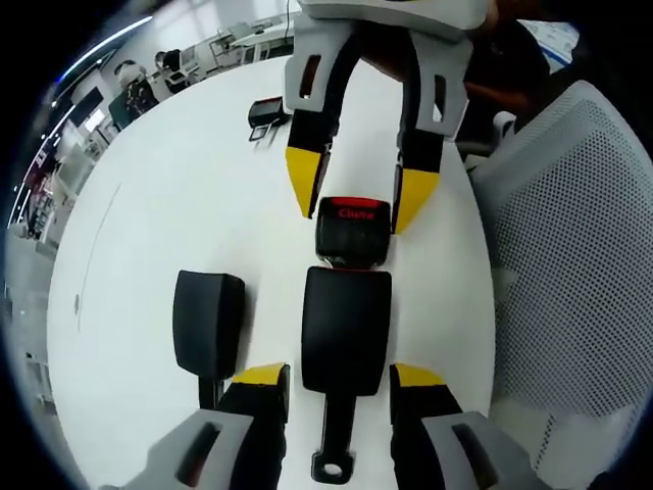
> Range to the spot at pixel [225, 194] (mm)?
Approx. 197 mm.
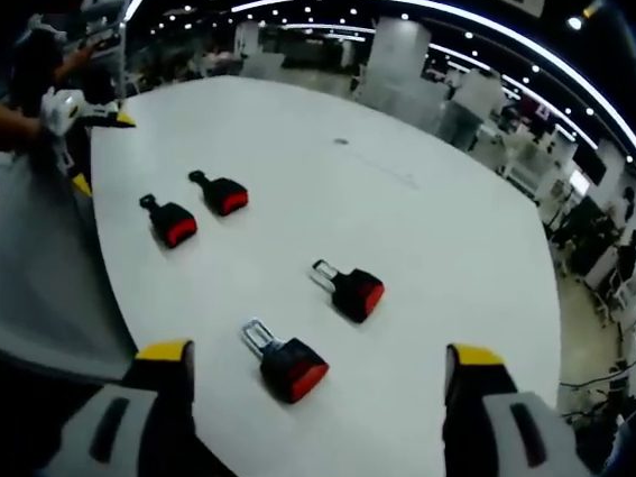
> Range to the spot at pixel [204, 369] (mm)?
Approx. 182 mm.
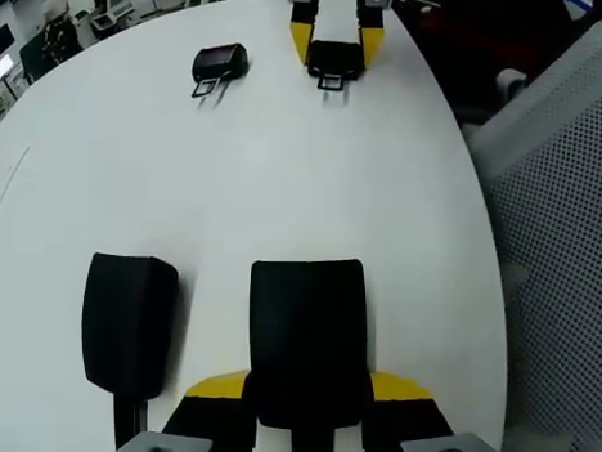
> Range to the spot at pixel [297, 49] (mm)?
Approx. 227 mm.
